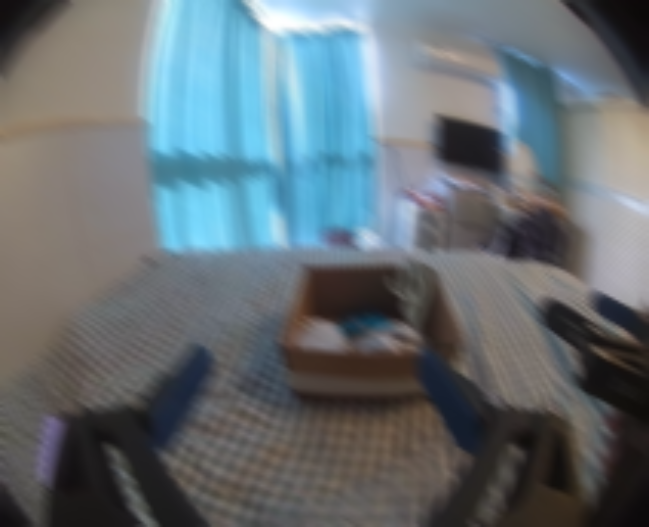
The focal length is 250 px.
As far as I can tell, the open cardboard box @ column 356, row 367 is 26.7 centimeters from the camera.
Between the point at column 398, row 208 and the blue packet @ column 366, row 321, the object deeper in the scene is the point at column 398, row 208.
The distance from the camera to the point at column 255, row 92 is 150.6 centimeters.
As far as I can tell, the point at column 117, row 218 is 54.8 centimeters from the camera.
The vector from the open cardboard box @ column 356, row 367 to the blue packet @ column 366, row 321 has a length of 12.8 centimeters.
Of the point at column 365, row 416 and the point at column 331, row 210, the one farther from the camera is the point at column 331, row 210.
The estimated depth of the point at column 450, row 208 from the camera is 170.9 centimeters.
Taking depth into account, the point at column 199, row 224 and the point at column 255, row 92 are 124.4 centimeters apart.
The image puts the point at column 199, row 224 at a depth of 111.5 centimeters.
